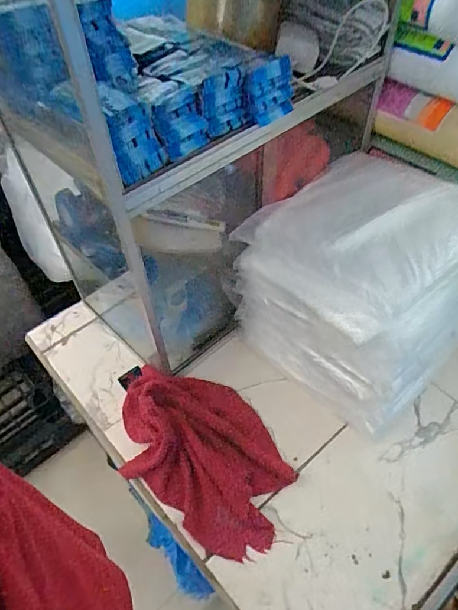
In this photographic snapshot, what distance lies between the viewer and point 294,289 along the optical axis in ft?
1.642

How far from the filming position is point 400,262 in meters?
0.465

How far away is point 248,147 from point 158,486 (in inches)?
15.96

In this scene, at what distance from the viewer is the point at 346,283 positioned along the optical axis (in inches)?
18.16

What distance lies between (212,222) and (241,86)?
181mm

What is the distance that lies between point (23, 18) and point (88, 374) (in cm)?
42.5

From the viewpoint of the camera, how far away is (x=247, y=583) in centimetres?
43.8

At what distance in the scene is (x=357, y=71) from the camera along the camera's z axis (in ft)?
1.641

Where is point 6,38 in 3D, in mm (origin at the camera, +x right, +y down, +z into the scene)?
(-205, -242, 417)

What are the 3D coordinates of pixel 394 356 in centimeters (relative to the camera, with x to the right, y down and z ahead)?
(17.8, 5.8, 44.9)

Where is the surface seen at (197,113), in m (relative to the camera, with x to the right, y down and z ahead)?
(-0.029, -0.169, 0.399)

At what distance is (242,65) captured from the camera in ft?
1.352

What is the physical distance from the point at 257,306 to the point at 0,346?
100.6cm

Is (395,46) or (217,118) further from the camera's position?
(395,46)

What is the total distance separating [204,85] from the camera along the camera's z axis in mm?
391

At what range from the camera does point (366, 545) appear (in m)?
0.460

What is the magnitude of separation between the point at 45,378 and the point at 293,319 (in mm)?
1078

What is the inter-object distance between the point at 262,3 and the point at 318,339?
1.268 ft

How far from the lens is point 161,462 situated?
1.689 ft

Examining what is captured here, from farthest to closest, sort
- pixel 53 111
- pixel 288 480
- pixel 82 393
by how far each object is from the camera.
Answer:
pixel 82 393, pixel 288 480, pixel 53 111

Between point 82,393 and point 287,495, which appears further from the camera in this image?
point 82,393

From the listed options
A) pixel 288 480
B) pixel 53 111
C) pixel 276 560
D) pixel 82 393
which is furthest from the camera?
pixel 82 393

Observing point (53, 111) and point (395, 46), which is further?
point (395, 46)
